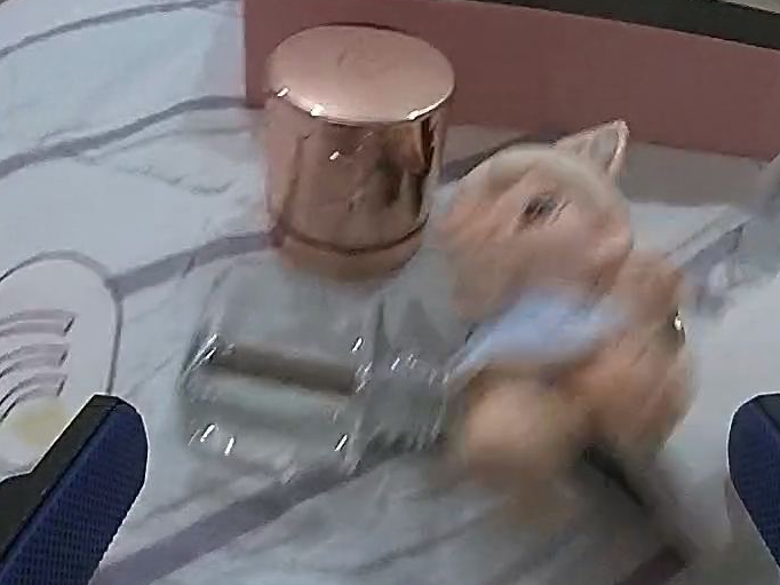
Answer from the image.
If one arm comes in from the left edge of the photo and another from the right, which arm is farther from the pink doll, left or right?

left

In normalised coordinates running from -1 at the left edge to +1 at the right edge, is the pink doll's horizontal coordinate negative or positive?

positive

